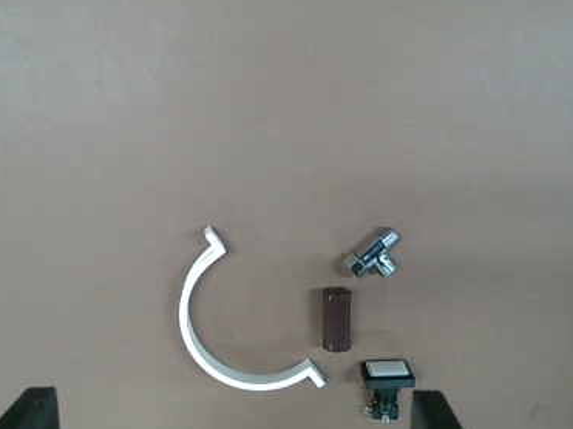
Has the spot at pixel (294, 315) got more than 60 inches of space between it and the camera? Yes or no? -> no
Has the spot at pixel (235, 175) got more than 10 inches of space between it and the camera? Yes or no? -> yes
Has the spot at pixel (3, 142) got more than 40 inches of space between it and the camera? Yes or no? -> no
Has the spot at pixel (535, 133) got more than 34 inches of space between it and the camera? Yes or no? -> no
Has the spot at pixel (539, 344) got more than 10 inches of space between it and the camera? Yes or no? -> yes
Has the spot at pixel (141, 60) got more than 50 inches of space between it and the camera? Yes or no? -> no
